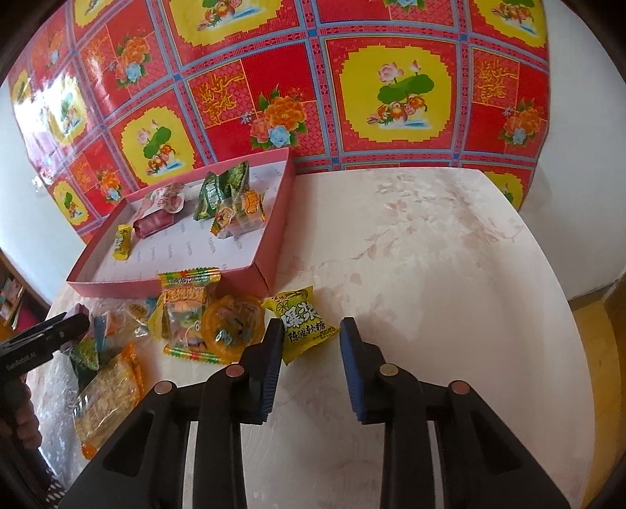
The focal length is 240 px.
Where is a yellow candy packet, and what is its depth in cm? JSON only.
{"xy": [303, 325], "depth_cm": 11.9}
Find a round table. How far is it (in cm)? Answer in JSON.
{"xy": [430, 274], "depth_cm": 14.2}
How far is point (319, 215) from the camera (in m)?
0.205
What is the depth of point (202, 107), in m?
0.205
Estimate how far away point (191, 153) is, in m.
0.249
